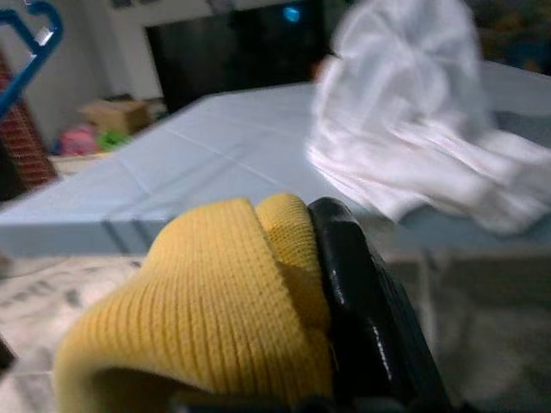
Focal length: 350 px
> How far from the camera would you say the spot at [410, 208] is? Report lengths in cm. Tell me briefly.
The estimated depth of the spot at [410, 208] from the camera is 26 cm.
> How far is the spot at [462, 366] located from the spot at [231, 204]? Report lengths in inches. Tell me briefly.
From the spot at [462, 366] to the spot at [231, 204] it is 40 in.
